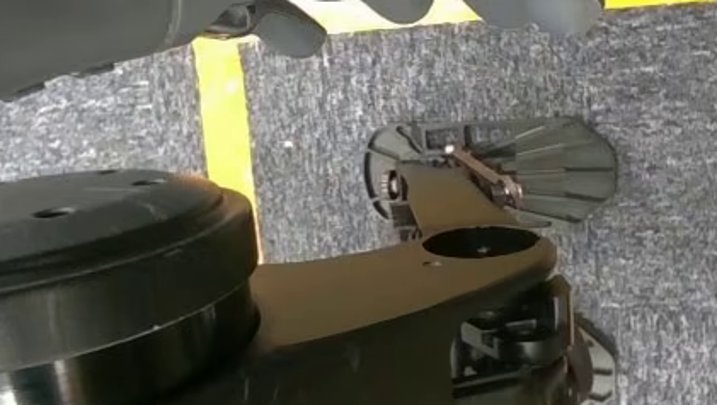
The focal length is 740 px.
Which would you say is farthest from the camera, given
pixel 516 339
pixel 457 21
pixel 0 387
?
pixel 457 21

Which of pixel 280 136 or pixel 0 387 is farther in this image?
pixel 280 136

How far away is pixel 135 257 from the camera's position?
0.155 meters

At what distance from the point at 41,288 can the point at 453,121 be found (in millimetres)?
555

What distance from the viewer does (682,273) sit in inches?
23.80

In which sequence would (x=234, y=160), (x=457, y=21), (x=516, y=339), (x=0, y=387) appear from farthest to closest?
(x=234, y=160), (x=457, y=21), (x=516, y=339), (x=0, y=387)

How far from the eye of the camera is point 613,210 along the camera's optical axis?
0.619 meters

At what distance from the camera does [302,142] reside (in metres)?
0.760

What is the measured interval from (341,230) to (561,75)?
10.88 inches

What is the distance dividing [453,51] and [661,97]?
0.184m

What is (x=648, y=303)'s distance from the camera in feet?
2.049

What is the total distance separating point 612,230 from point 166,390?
20.84 inches

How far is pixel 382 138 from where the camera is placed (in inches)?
27.74

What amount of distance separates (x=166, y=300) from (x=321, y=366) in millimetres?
46

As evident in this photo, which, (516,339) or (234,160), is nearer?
(516,339)

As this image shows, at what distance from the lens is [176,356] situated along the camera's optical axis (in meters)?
0.166

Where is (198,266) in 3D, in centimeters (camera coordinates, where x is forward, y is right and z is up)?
(16.6, -3.5, -1.4)

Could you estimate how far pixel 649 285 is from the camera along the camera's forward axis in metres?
0.620

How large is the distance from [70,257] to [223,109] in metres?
0.664

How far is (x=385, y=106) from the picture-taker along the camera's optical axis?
2.305ft

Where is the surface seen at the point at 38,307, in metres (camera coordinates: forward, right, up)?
(0.145, -0.061, -0.020)

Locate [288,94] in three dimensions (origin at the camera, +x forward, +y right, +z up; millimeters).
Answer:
(754, -70, 110)
